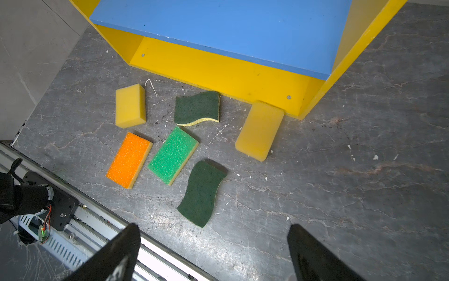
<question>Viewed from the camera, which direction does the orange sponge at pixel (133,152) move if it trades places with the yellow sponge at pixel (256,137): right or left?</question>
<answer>Right.</answer>
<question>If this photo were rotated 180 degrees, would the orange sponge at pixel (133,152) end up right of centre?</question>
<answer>Yes.</answer>
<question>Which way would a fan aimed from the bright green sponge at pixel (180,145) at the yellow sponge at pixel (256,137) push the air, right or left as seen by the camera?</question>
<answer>Right.</answer>
